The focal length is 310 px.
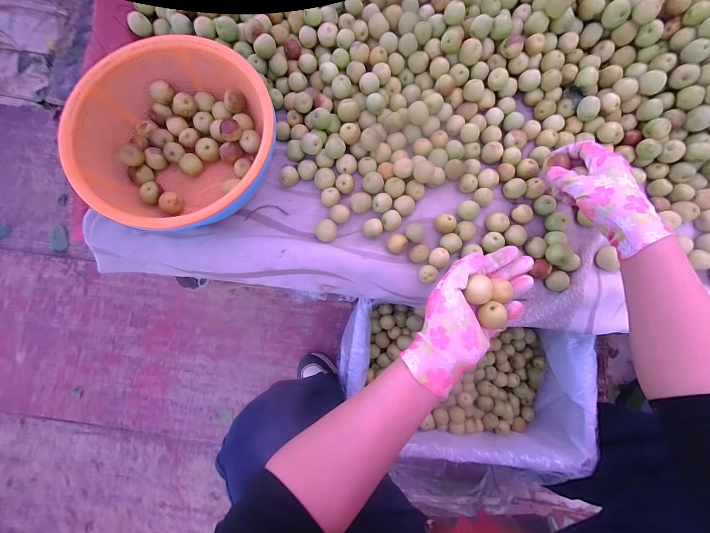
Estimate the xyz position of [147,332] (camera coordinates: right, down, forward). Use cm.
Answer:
(-58.3, 18.6, 86.1)

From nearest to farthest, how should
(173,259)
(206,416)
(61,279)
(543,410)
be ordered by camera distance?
(173,259)
(543,410)
(206,416)
(61,279)

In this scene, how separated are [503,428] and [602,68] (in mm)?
685

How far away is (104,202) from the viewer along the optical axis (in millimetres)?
376

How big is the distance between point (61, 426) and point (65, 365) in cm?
20.0

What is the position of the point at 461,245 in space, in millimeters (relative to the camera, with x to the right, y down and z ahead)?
(159, -32, 460)

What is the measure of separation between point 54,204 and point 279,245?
3.219ft

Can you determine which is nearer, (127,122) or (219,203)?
(219,203)

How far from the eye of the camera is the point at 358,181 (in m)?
0.482

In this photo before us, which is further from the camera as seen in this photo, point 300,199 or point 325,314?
point 325,314

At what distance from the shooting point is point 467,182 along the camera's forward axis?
0.471 m

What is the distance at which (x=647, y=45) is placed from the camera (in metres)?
0.481

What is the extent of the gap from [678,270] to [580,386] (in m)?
0.338

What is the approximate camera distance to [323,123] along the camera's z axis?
469 millimetres

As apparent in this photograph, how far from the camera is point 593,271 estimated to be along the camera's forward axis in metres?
0.463

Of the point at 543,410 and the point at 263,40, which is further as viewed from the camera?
the point at 543,410

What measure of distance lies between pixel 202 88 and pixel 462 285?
486 mm

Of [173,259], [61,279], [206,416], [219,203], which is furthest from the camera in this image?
[61,279]

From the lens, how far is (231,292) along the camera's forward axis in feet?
2.762

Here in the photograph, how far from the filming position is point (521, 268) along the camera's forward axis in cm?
35.2

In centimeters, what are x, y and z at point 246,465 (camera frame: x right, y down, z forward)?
(-11.0, 20.2, 31.1)

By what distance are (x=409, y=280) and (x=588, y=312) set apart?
0.269m

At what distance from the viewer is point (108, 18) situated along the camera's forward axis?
1.616 feet
